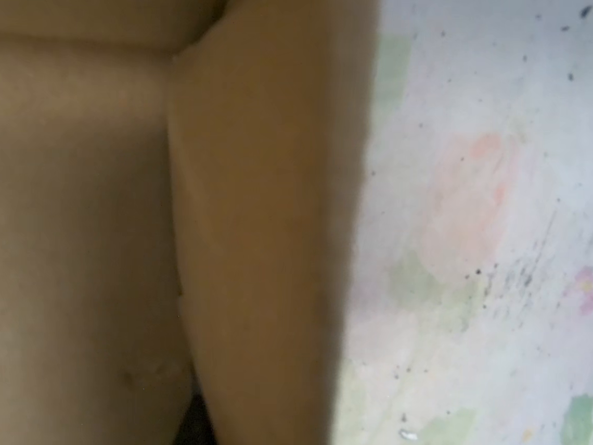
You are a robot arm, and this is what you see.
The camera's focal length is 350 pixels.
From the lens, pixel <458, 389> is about 15.7 cm away.
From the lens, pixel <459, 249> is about 13.5 cm away.
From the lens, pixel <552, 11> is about 12.6 cm away.
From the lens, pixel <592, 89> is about 14.8 cm away.
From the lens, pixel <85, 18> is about 6.1 cm away.
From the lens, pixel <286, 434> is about 7.4 cm away.
